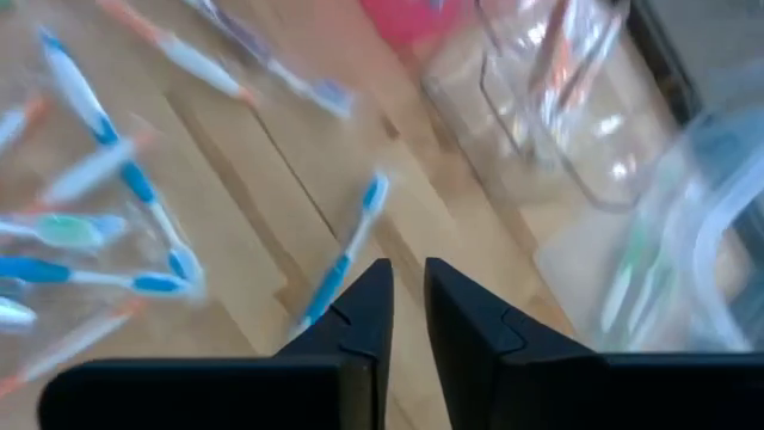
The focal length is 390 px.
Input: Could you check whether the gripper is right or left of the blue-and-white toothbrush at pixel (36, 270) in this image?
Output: Right
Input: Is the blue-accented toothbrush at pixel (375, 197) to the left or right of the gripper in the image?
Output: Left
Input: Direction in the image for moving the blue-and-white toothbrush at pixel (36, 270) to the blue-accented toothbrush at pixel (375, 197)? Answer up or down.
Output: Up
